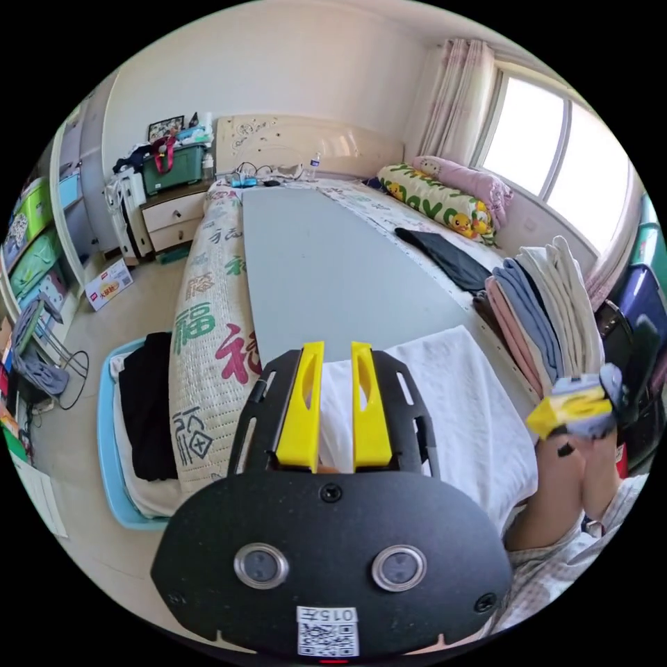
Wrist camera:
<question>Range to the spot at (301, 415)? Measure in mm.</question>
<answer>75 mm</answer>
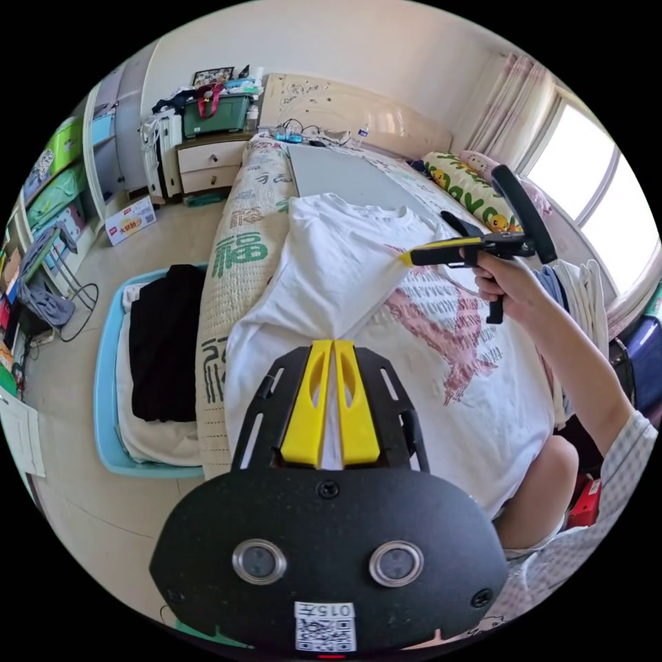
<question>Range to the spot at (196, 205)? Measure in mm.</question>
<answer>1123 mm</answer>
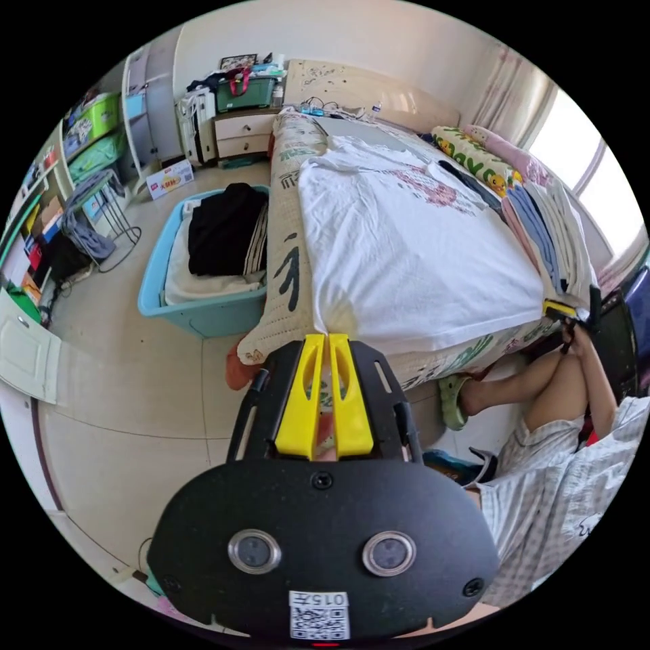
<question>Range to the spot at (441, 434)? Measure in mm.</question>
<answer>696 mm</answer>
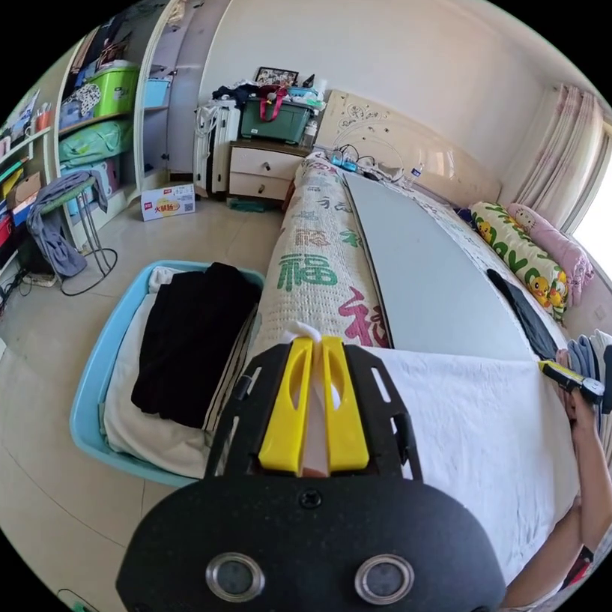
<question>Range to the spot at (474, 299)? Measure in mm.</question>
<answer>431 mm</answer>
